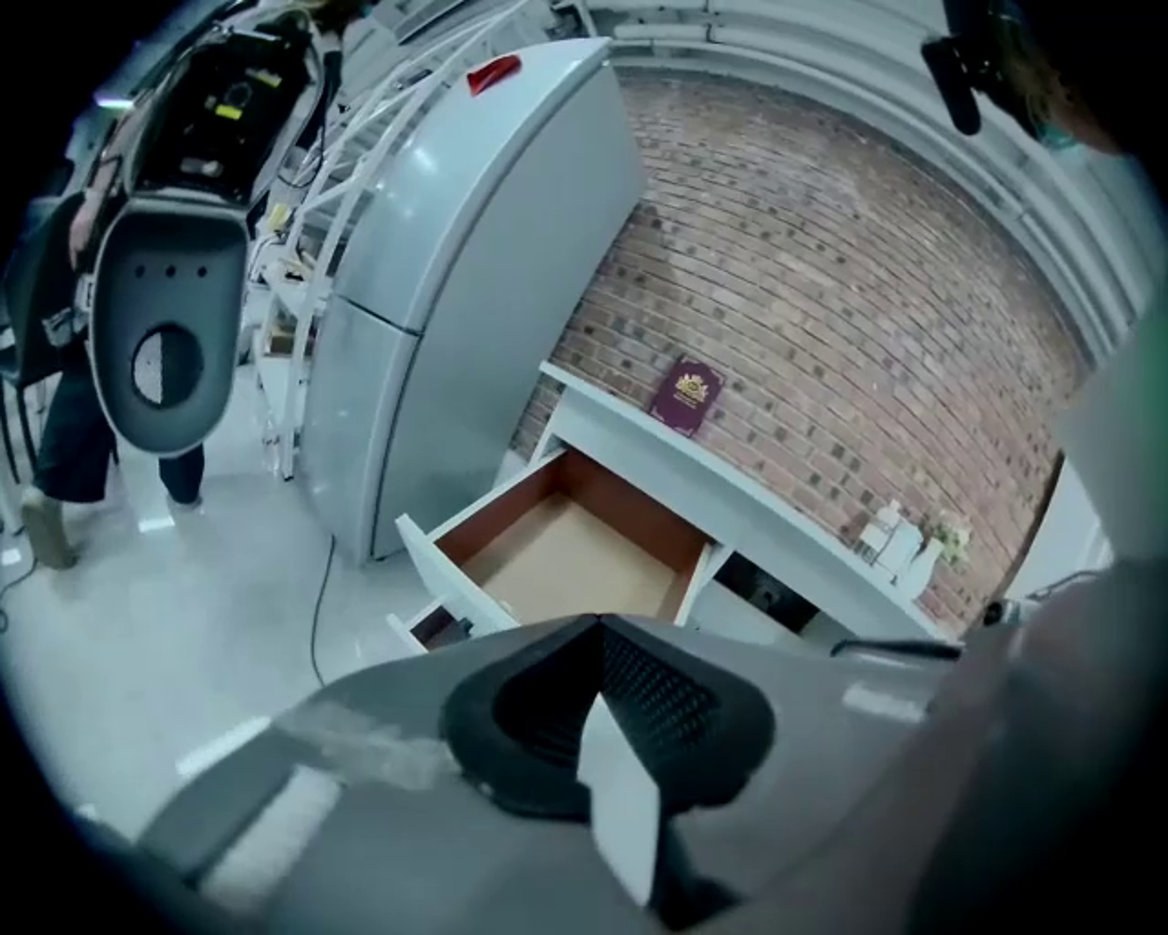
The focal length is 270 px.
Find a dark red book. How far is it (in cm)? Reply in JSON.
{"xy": [690, 388], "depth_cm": 77.0}
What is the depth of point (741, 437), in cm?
77.5
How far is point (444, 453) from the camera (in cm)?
72.9
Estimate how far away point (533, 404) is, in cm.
100.2
